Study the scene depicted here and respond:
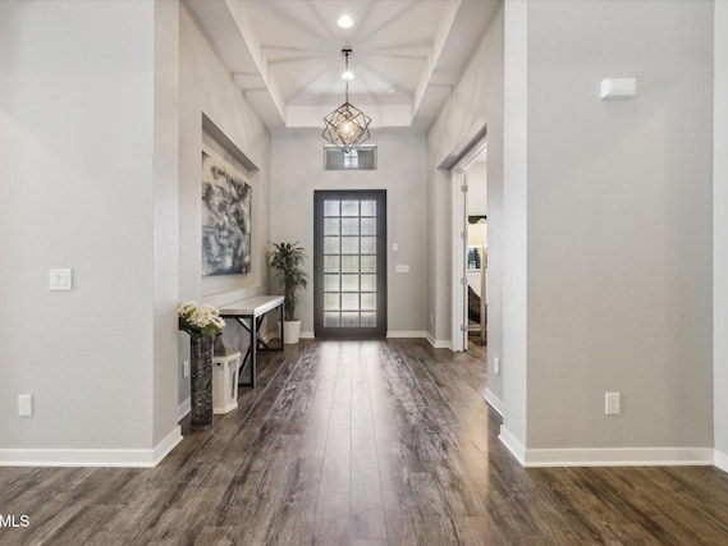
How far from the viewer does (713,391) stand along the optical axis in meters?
2.52

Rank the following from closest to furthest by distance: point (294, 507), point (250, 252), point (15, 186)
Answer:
point (294, 507) < point (15, 186) < point (250, 252)

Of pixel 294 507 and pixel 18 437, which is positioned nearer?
pixel 294 507

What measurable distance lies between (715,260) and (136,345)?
319 centimetres

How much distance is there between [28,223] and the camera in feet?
7.85

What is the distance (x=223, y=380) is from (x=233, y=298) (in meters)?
1.55

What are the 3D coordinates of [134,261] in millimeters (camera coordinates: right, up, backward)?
(-1261, 63, -2417)

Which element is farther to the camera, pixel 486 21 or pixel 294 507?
pixel 486 21

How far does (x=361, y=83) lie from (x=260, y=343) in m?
3.45

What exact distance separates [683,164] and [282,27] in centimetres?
339

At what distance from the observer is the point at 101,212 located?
2.41m

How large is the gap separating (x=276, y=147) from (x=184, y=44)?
341 centimetres

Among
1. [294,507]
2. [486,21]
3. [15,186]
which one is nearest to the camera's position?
[294,507]

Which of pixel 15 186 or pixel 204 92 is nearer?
pixel 15 186

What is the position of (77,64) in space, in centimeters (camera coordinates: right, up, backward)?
(-158, 115, -241)

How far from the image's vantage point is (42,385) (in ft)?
7.89

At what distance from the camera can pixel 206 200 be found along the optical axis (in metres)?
3.93

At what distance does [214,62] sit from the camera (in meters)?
3.87

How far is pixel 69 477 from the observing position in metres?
2.25

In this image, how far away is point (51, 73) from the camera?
241 cm

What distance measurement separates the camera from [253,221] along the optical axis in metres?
5.84

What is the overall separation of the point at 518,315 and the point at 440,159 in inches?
133

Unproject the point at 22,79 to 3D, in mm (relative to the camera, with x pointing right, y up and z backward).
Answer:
(-1885, 1066, -2400)
